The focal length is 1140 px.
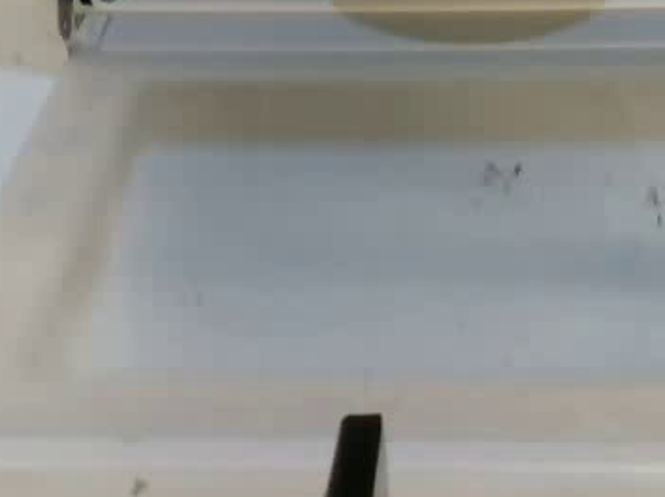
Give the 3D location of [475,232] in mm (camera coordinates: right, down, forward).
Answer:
(64, -7, 508)

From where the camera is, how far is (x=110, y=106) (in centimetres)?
54.4

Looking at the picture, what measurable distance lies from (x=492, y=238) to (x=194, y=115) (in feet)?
0.501

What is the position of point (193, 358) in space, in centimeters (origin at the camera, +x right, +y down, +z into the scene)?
(-5.9, 4.7, 49.4)

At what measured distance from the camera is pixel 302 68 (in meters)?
0.542

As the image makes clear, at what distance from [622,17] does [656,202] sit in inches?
3.77

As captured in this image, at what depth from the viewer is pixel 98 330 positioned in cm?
50.5

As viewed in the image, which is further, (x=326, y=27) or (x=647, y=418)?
(x=326, y=27)

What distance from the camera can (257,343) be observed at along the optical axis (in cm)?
49.5

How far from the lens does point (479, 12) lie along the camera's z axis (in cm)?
54.4

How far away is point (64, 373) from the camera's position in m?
0.498

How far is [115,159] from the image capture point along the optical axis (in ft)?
1.755

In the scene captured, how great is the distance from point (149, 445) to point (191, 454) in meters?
0.013

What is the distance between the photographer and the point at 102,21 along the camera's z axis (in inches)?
21.52

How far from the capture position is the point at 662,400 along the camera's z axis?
320mm

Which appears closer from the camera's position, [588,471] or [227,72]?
[588,471]

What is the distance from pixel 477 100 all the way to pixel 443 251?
0.078 m

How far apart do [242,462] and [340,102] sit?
25.1 centimetres

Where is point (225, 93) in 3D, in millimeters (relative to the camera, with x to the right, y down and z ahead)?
(-51, -74, 546)

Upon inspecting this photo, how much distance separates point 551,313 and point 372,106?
132 mm
